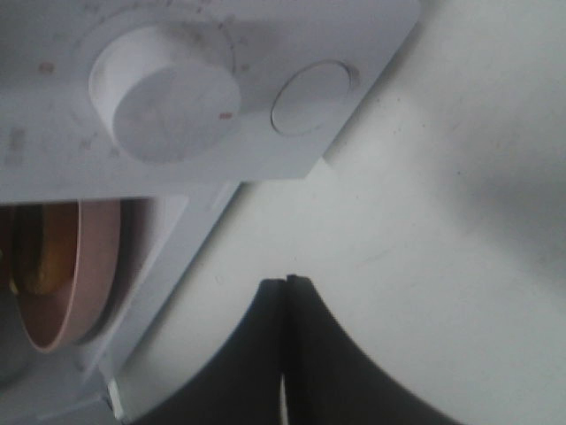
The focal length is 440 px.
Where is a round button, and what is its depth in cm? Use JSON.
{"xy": [311, 96], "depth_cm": 16.8}
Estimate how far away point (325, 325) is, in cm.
9.0
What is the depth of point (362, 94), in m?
0.184
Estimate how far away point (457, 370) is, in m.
0.177
